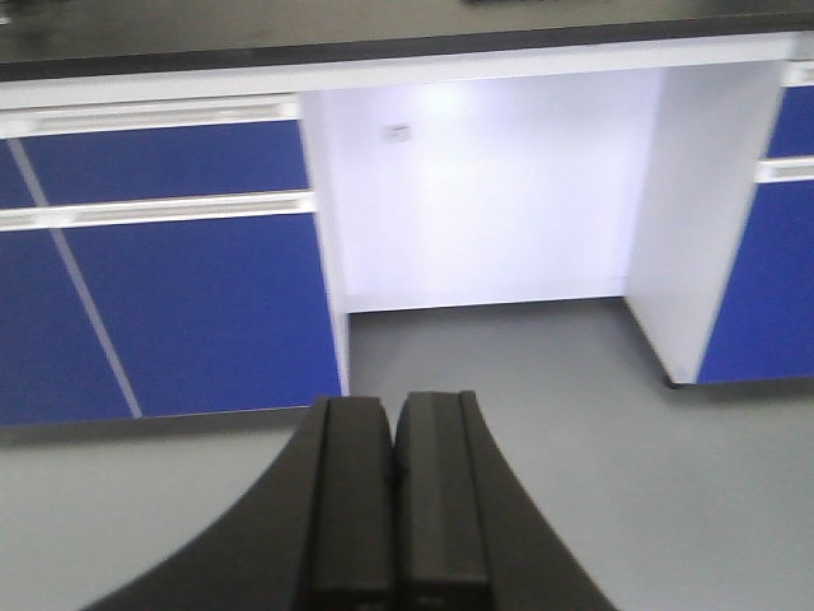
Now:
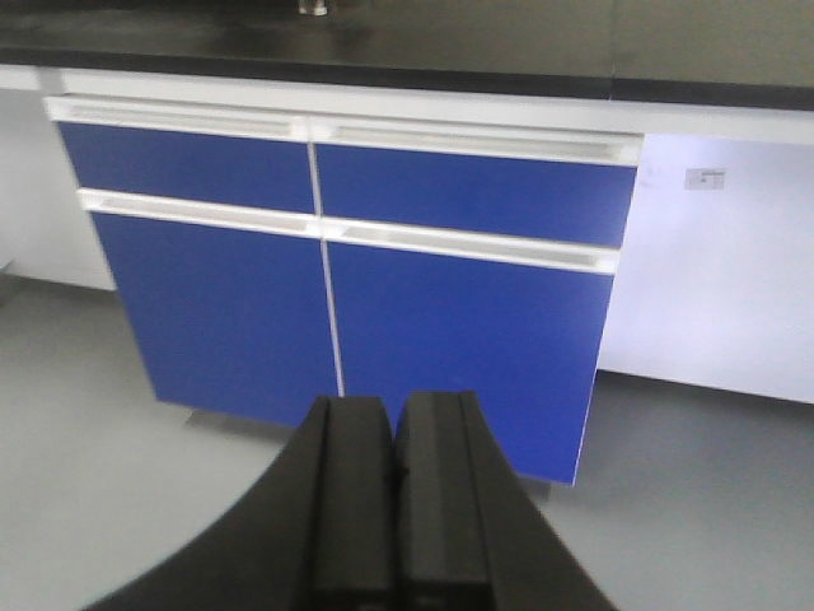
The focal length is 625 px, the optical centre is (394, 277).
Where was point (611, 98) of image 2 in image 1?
[259, 64]
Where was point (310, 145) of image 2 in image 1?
[13, 141]
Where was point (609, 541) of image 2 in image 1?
hidden
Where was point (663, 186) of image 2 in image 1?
[365, 143]
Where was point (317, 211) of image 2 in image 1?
[40, 203]
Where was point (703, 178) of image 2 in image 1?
[395, 133]
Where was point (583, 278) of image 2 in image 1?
[293, 220]
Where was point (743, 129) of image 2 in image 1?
[363, 77]
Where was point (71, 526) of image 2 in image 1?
out of view
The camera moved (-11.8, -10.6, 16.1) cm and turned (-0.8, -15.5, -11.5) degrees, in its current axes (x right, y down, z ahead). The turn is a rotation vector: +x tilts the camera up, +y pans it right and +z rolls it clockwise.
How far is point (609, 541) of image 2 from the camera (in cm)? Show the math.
Same point in image 1: hidden, so can't triangulate
Depth ≈ 104.5 cm
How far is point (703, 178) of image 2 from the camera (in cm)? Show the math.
Same point in image 1: (395, 133)
Lens distortion: small
Without the rotation = (395, 133) rotated by (0.8, 15.5, 11.5) degrees = (599, 138)
Disparity in x = 599 − 703 = -104 px
Pixels from centre = 599 − 394 = 205 px
Depth = (focal length × move right − pixels from centre × move ahead) ÷ disparity = (625 × (-11.8) − 205 × 16.1) ÷ (-104) = (-7375 − 3300.5) ÷ (-104) = -10675.5 ÷ (-104) = 102.6 cm
